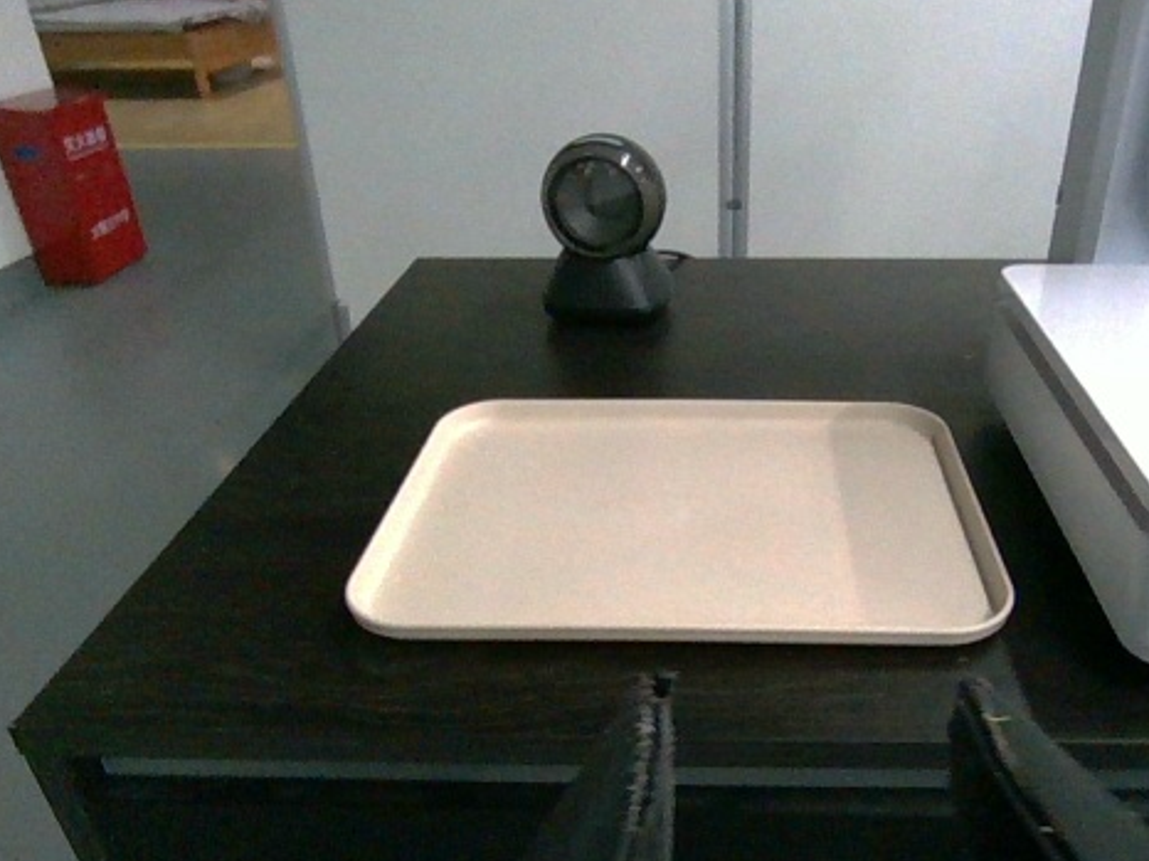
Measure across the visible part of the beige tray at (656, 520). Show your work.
True size ≈ 30.0 cm
Edge pixels: (384, 518), (985, 524)
Size in the image = sqrt((985 - 384)^2 + (524 - 518)^2) = 601 px
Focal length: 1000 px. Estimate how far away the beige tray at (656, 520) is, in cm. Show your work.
Depth = focal length * true size / size in the image = 1000 * 30.0 / 601 = 49.9 cm
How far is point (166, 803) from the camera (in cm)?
41.0
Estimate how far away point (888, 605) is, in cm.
45.2
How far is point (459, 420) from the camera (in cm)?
59.5
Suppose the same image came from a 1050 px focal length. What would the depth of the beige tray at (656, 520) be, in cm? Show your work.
Depth = focal length * true size / size in the image = 1050 * 30.0 / 601 = 52.4 cm
